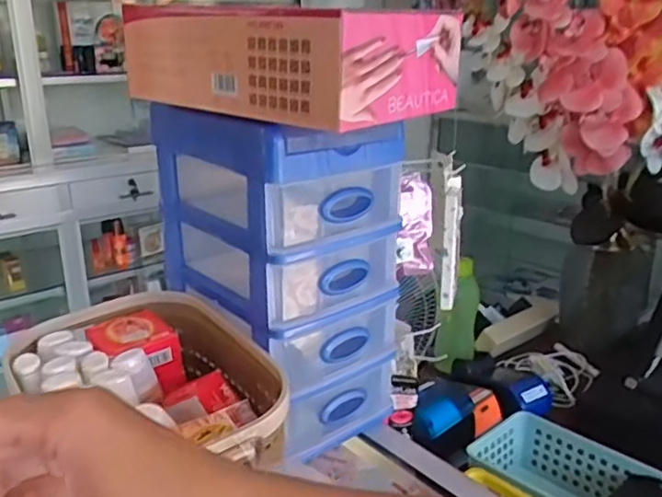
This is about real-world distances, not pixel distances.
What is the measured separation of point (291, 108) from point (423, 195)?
0.843ft

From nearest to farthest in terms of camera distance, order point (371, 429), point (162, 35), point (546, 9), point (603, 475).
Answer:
point (162, 35)
point (371, 429)
point (603, 475)
point (546, 9)

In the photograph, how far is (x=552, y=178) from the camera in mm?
1120

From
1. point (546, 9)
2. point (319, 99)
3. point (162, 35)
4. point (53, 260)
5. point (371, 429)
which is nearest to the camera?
point (319, 99)

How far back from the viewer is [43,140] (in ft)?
5.586

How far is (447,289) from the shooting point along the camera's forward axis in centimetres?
64.2

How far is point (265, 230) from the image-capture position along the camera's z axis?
433mm

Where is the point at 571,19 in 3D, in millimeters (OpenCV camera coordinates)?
(359, -342, 944)

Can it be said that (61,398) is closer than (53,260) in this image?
Yes

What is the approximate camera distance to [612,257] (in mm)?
1103

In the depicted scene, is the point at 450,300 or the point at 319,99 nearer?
the point at 319,99

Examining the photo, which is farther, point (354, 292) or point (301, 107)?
point (354, 292)

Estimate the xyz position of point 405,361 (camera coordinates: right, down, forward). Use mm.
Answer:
(86, 130, 728)

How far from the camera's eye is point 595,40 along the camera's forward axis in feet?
3.192

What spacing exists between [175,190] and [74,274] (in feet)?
4.320

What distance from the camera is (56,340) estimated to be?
49.1 cm

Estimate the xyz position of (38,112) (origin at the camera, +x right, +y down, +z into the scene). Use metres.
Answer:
(-0.777, -0.360, 1.676)

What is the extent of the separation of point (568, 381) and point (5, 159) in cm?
152.3

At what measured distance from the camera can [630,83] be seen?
975mm

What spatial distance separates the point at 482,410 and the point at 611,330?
37.3cm

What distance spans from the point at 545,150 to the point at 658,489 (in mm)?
578

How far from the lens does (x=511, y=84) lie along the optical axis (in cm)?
112.1

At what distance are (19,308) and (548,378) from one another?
145.2 centimetres
